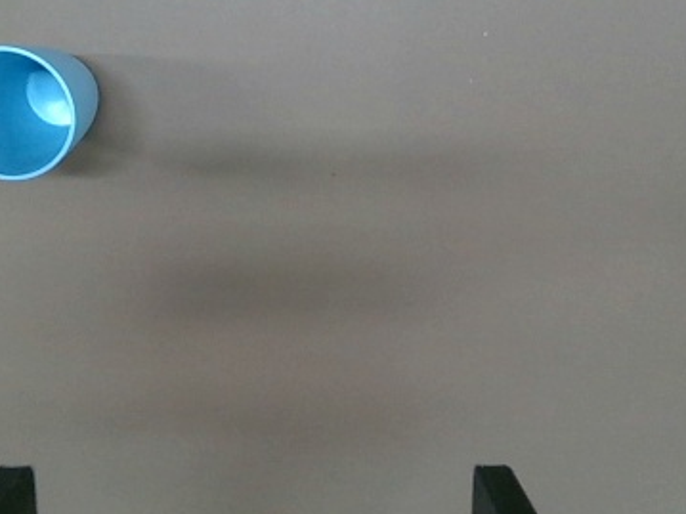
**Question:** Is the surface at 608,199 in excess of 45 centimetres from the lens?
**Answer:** yes

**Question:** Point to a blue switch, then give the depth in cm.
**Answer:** No blue switch in view, so I can't say.

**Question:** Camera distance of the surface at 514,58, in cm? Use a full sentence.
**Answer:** The camera sees the surface at 514,58 at a depth of 52.0 centimetres.

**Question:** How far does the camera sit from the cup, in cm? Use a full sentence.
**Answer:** Seen from the camera, the cup lies at a depth of 49.2 centimetres.

